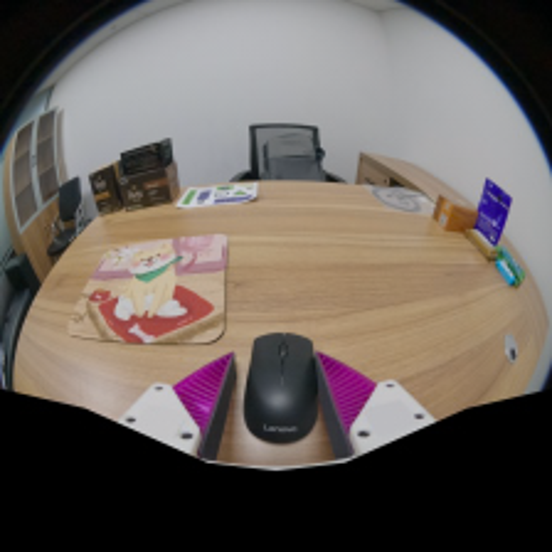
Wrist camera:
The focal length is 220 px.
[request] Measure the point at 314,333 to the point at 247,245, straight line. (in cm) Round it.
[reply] 18
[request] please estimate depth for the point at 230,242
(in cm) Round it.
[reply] 34
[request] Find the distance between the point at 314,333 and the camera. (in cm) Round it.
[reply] 22
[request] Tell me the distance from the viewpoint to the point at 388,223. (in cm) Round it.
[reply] 41
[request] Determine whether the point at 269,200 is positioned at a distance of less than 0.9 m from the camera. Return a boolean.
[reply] True
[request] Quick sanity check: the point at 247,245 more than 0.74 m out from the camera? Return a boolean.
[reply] False
